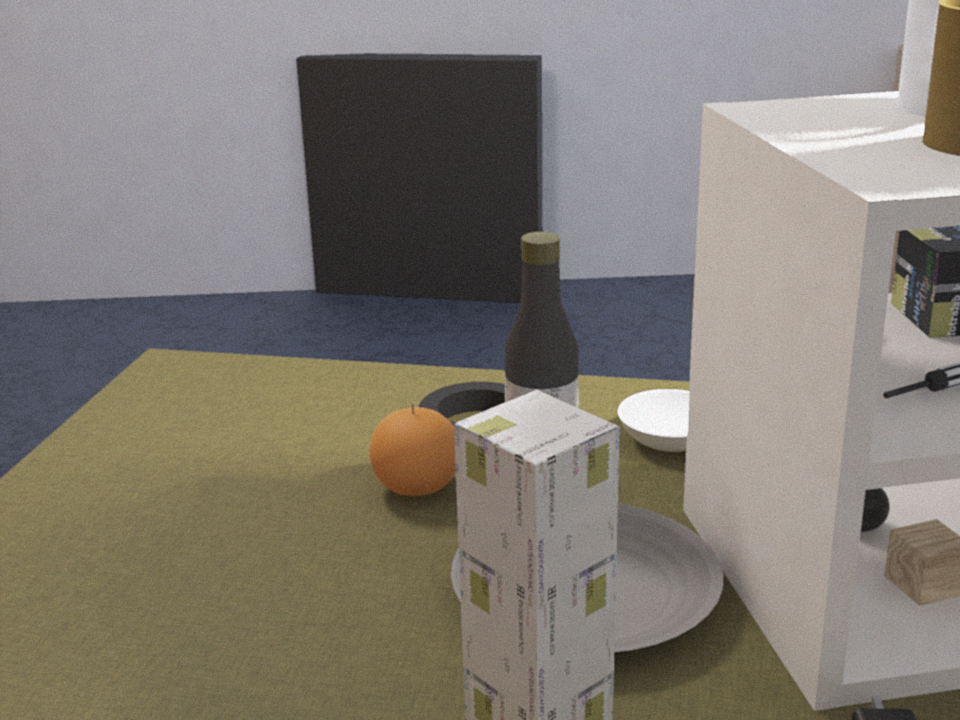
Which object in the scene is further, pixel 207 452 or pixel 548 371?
pixel 207 452

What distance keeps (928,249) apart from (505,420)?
371 mm

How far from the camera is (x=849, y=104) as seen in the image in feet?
2.844

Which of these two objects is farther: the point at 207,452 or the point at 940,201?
the point at 207,452

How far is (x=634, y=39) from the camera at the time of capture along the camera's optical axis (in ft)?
13.017

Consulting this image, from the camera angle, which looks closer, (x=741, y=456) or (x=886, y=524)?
(x=741, y=456)

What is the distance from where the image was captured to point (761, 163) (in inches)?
30.89

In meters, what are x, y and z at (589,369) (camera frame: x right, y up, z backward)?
(0.321, -0.028, -3.577)

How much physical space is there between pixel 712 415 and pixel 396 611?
278mm

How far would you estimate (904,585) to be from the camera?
86.7cm

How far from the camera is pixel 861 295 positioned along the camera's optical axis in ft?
2.197

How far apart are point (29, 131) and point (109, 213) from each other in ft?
1.180

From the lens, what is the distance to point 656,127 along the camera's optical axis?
408.8 cm

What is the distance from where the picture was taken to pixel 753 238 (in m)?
0.810

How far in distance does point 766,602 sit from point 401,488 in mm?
322

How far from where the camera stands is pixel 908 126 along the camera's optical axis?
0.802 meters

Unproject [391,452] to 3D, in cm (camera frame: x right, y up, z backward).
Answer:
(-7.3, -7.7, -101.0)

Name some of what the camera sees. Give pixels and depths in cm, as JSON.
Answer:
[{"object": "box", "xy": [537, 560], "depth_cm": 67.7}]
